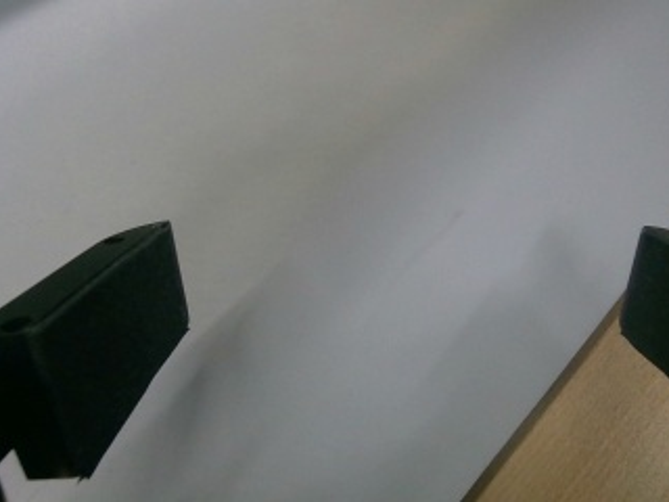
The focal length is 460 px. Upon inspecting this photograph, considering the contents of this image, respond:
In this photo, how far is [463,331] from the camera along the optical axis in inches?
4.40

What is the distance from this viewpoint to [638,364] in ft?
0.381

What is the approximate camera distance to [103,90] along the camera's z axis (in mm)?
153

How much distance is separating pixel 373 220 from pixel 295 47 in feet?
0.236

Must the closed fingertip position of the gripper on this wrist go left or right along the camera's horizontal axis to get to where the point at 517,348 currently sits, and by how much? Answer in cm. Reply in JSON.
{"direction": "right", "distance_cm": 2.6}

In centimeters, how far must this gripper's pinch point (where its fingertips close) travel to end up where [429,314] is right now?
1.6

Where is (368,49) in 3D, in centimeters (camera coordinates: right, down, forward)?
(1.2, -6.9, 15.4)

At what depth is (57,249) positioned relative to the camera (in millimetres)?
129

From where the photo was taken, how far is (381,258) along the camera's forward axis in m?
0.121

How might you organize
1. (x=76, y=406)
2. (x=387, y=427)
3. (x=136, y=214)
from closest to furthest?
(x=76, y=406) → (x=387, y=427) → (x=136, y=214)

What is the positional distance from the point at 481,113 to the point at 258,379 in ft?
0.337

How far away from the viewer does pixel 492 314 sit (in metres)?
0.113

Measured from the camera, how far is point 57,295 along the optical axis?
0.213 feet

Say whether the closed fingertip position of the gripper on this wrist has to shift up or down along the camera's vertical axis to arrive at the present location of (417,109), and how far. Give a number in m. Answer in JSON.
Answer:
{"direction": "up", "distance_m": 0.047}

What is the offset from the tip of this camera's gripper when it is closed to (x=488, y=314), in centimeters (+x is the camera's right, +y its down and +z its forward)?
(2.0, 1.4, 0.3)

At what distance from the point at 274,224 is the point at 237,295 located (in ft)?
0.073

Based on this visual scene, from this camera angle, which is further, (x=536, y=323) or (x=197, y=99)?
(x=197, y=99)

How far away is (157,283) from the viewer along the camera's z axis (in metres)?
0.082

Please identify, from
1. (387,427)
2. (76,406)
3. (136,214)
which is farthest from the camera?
(136,214)

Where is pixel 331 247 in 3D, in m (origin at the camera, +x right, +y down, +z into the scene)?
(-0.001, -0.001, 0.124)

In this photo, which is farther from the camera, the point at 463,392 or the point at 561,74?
the point at 561,74

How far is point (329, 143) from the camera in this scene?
13.8 centimetres

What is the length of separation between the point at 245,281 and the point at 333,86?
7.0 centimetres

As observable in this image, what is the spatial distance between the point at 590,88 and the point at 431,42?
5.5cm

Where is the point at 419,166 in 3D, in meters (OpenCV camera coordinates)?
(0.025, -0.025, 0.133)

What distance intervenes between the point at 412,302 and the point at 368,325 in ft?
0.042

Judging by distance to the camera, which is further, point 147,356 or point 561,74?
point 561,74
